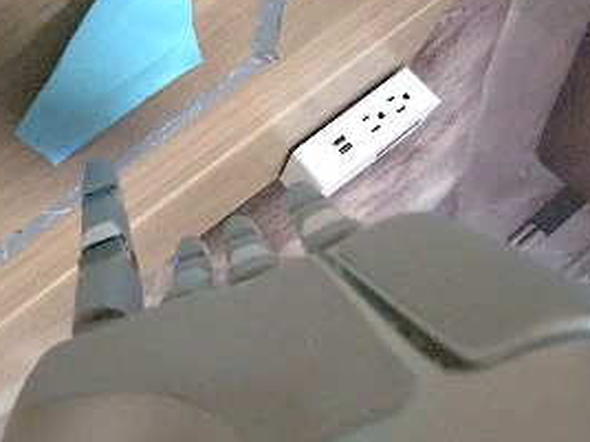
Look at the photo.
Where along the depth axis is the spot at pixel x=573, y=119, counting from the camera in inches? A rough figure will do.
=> 24 in.
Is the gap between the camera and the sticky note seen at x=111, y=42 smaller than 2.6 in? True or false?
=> False.
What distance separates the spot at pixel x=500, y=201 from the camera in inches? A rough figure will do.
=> 23 in.
